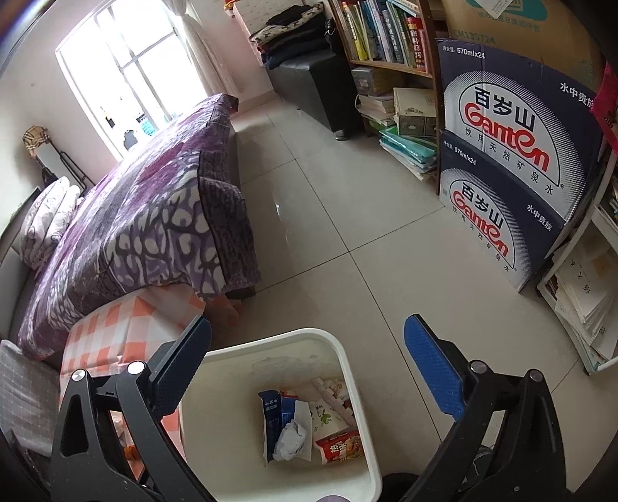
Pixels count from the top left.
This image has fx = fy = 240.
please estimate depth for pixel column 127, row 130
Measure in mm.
2434 millimetres

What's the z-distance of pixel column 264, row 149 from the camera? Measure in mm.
1198 millimetres

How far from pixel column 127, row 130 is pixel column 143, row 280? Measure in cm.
364.4 centimetres

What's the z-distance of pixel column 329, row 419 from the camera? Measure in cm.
35.7 centimetres

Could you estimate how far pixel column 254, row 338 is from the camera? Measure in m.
0.552 metres

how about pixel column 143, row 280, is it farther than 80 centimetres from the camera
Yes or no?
no

